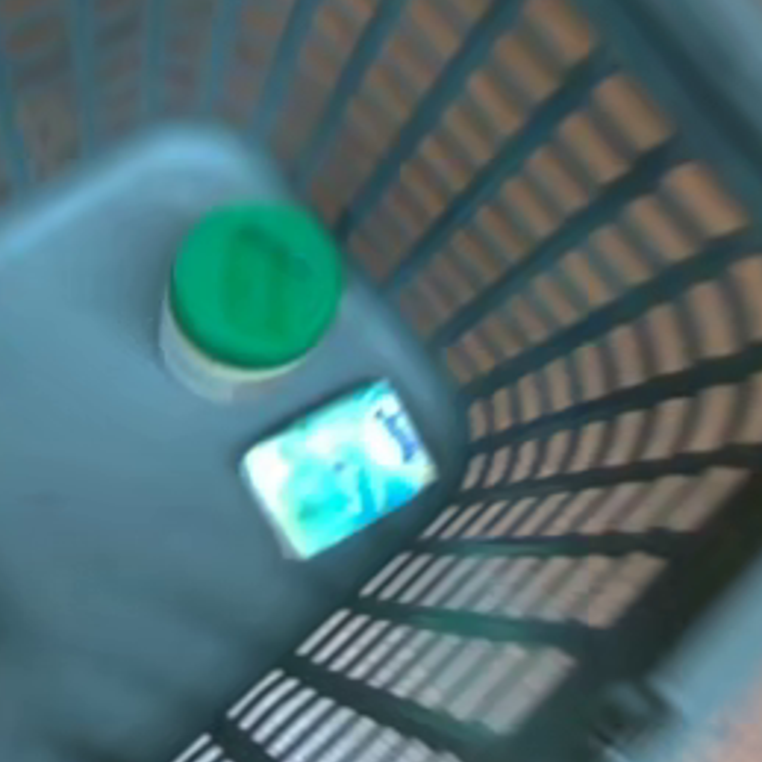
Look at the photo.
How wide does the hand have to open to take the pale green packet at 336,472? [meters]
0.076 meters
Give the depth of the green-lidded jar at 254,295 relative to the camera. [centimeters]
37.6 centimeters
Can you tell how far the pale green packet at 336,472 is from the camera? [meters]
0.417 meters
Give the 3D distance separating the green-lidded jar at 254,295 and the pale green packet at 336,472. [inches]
3.6 inches
